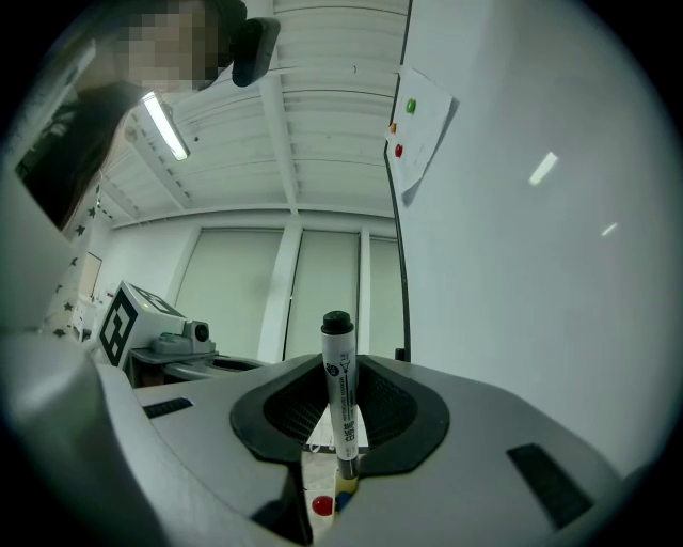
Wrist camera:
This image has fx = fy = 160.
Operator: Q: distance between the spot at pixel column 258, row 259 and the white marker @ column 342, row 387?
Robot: It comes to 2236 millimetres.
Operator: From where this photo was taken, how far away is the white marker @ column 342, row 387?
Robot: The white marker @ column 342, row 387 sits about 84 millimetres away.
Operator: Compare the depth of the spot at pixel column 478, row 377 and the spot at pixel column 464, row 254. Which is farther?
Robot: Looks like the spot at pixel column 464, row 254.
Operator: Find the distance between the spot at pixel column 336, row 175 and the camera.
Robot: The camera is 1669 millimetres from the spot at pixel column 336, row 175.
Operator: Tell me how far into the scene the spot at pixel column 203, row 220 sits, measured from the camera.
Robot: Around 2005 millimetres.
